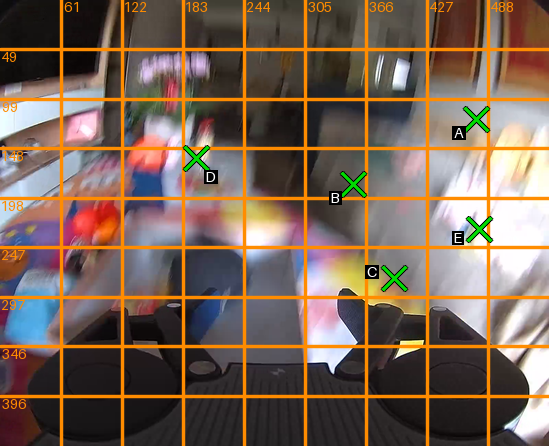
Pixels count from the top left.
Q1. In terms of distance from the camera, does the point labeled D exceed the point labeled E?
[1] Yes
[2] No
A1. 1

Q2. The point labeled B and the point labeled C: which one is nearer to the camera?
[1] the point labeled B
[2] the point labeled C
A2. 2

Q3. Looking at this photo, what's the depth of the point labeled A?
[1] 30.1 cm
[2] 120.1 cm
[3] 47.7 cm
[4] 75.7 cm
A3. 2

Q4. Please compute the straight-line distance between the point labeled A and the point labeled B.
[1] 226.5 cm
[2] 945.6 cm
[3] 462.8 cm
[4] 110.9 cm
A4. 4

